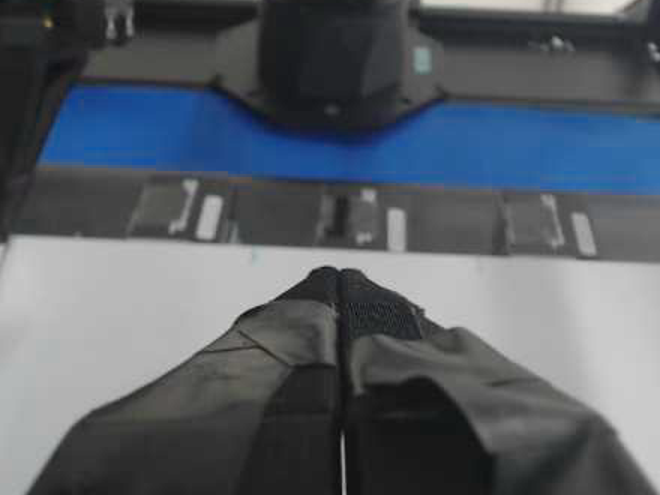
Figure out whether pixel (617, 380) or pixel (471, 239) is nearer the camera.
Pixel (617, 380)
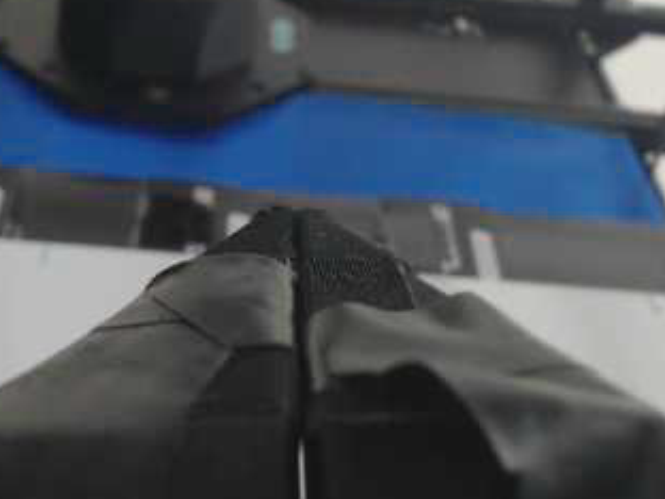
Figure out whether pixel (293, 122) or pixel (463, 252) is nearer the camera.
Pixel (463, 252)
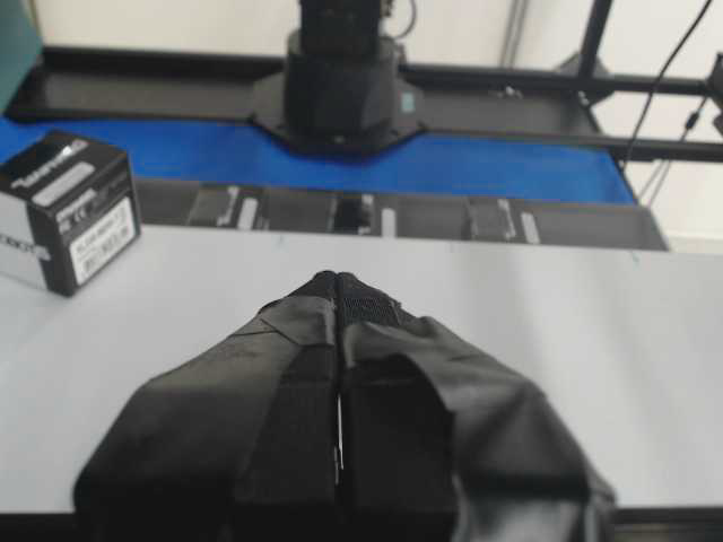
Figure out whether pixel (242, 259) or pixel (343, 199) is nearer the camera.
Pixel (242, 259)
